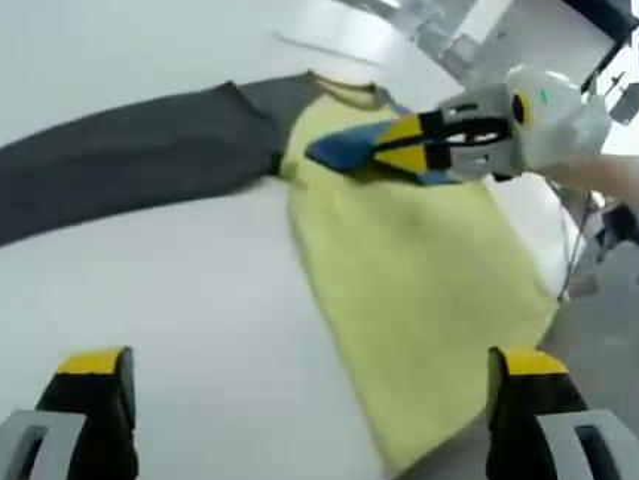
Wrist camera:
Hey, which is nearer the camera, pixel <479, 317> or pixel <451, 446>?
Pixel <451, 446>.
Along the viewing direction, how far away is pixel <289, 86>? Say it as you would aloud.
Thirty-six centimetres.
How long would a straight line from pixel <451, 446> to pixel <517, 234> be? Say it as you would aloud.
Thirty-six centimetres.
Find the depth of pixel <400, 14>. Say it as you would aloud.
Two hundred five centimetres.
